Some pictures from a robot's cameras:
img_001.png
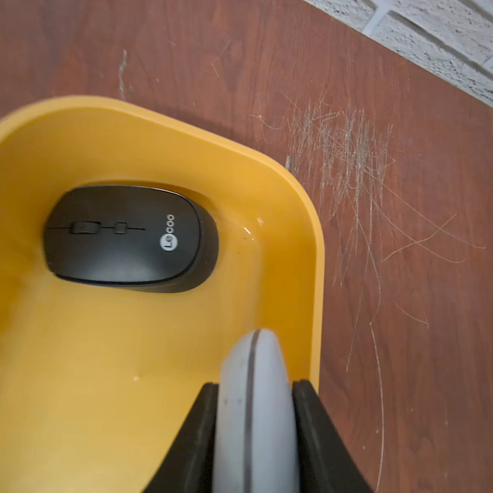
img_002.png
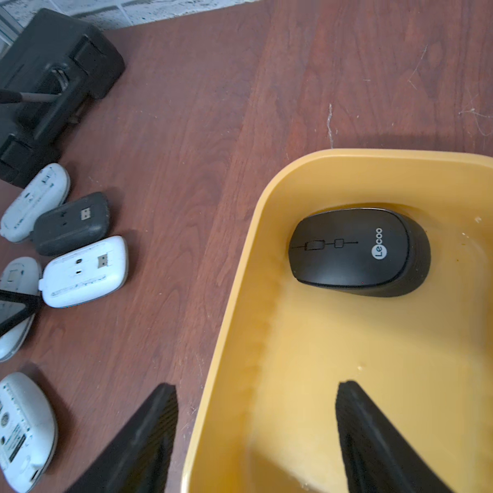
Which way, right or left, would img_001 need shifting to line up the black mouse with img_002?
right

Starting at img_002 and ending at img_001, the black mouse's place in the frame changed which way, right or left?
left

